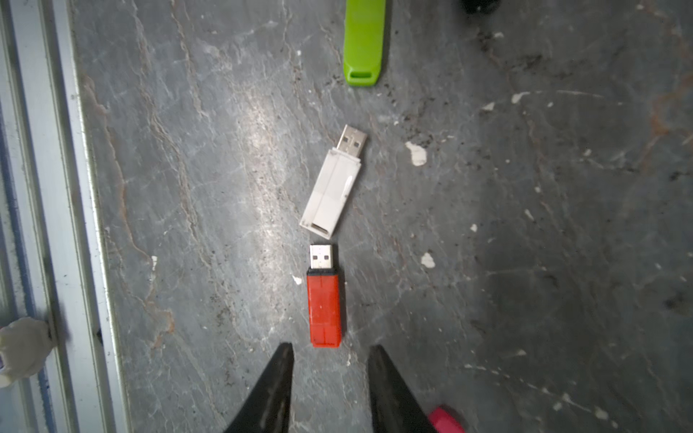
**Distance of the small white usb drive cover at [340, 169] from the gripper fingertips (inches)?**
About 3.1 in

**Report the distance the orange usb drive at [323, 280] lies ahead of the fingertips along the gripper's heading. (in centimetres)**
About 3.9 cm

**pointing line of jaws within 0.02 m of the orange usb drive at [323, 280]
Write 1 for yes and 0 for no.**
1

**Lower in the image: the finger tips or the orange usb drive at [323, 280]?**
The finger tips

